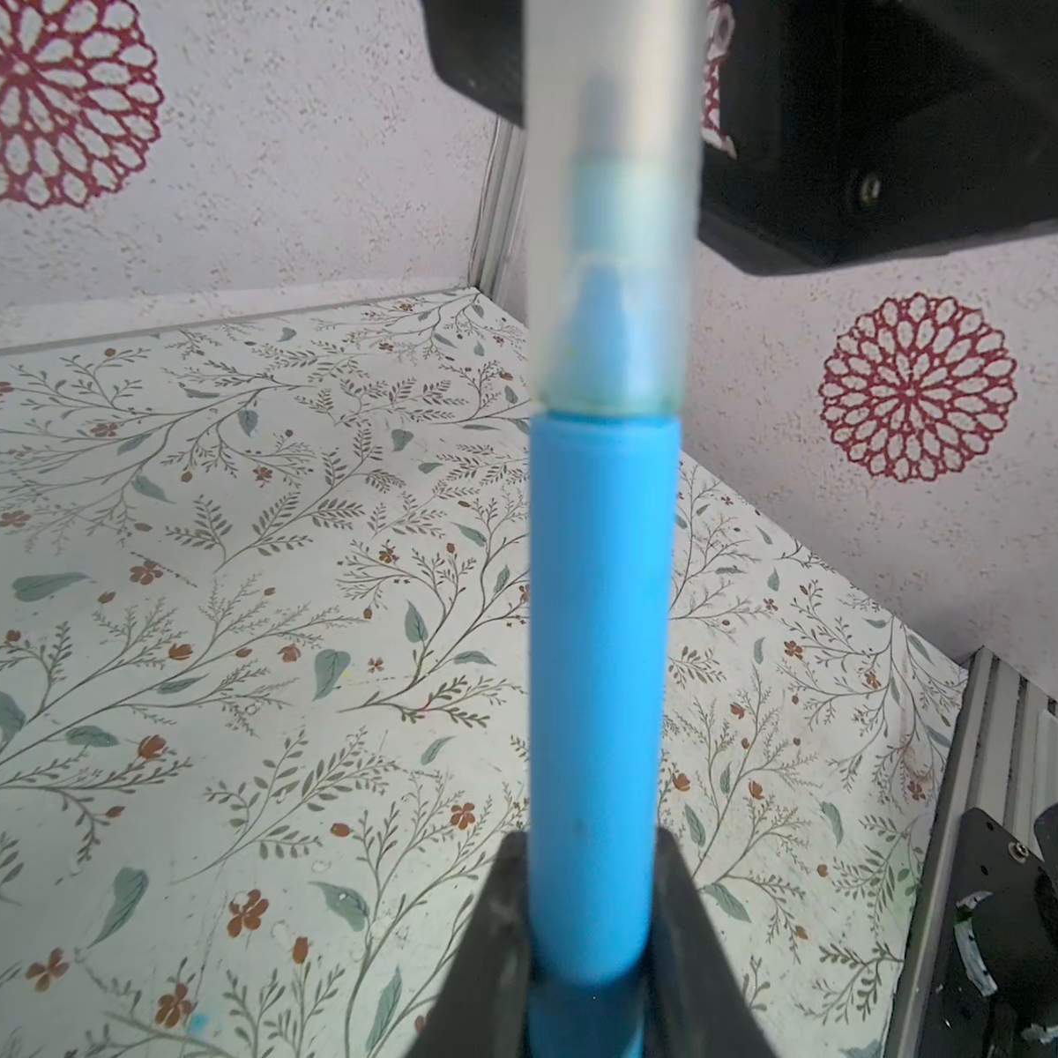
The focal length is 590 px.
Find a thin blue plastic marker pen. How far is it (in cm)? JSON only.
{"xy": [610, 53], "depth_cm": 4.5}
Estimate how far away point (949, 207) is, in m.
0.09
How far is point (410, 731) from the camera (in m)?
0.35
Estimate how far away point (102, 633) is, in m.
0.33
